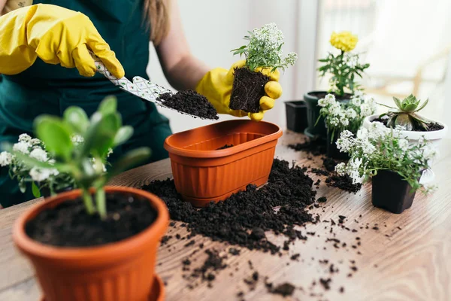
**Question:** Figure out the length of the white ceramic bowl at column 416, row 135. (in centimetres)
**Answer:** 15 cm

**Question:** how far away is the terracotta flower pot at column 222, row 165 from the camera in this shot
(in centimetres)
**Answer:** 80 cm

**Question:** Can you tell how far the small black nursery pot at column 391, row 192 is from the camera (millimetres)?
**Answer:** 786 mm

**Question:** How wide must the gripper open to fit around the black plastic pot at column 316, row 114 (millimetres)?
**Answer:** 115 mm

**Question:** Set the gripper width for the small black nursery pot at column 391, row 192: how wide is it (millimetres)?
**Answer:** 79 mm

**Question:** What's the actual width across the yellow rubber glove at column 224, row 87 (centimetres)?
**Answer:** 13 cm

